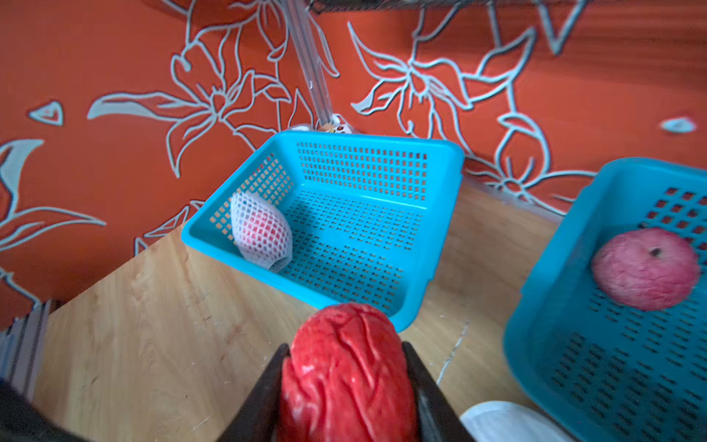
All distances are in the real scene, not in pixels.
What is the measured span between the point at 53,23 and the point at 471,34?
61.3cm

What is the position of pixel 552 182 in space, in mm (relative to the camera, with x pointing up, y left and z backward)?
(44, -299, -357)

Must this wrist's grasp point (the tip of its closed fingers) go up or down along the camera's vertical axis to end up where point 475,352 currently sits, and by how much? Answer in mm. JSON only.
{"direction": "down", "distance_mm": 91}

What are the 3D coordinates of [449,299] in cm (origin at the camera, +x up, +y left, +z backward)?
(-10.0, -13.2, -31.6)

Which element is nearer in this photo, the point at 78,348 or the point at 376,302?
the point at 376,302

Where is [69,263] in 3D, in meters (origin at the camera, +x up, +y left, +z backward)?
(-0.093, 0.570, -0.509)

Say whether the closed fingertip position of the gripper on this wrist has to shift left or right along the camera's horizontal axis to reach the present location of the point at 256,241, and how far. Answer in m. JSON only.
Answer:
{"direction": "left", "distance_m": 0.132}

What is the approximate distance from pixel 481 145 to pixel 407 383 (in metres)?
0.428

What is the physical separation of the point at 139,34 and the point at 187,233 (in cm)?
35.4

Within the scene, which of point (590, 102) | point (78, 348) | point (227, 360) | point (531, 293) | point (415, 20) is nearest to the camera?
point (531, 293)

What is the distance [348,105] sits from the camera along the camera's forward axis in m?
0.635

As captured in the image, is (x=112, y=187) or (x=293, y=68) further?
(x=293, y=68)

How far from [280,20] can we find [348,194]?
0.412m

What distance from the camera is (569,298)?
27.4cm

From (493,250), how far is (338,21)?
1.616ft

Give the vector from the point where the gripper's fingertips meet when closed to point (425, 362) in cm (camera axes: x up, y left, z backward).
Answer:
(-10.4, -8.9, -18.4)

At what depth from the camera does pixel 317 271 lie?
0.391 metres

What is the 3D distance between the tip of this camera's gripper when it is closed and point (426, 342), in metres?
0.235

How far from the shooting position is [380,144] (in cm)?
39.3

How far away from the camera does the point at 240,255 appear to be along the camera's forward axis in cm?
41.2

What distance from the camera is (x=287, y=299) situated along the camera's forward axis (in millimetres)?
374

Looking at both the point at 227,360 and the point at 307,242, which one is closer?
the point at 227,360

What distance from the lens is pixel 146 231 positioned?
1.872 feet

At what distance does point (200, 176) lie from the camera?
0.594 meters

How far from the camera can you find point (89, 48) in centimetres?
40.5

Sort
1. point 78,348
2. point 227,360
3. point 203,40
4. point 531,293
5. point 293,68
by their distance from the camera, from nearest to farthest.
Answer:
1. point 531,293
2. point 227,360
3. point 78,348
4. point 203,40
5. point 293,68

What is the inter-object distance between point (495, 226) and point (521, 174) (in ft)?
0.308
